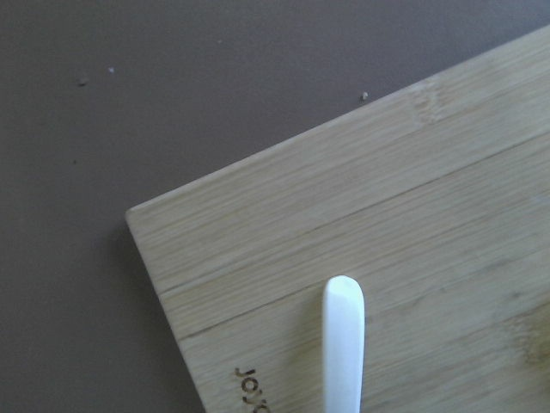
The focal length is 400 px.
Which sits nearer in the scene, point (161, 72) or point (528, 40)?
point (528, 40)

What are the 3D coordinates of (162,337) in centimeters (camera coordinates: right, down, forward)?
(-5.6, 6.5, 19.6)

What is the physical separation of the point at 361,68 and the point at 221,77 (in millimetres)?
68

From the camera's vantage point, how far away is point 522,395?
17.0cm

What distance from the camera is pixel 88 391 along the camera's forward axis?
0.655 feet

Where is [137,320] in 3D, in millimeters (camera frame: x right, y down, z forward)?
(-69, 57, 197)

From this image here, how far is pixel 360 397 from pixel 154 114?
0.163 metres

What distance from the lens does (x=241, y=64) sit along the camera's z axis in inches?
7.61

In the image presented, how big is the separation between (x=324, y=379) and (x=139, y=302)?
97mm

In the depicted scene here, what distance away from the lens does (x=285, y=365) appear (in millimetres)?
176

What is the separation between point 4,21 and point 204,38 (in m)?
0.105

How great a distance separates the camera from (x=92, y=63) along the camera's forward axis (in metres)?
0.198

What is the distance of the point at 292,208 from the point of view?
0.176 meters

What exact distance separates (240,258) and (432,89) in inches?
4.40

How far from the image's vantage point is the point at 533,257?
0.169m

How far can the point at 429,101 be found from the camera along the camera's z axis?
0.171m

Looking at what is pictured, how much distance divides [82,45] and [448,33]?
0.178 m

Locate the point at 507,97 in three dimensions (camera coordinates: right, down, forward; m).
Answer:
(0.099, -0.046, 0.169)

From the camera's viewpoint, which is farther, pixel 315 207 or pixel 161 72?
pixel 161 72

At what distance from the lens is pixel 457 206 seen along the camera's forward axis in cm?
17.1

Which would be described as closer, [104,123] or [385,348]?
[385,348]
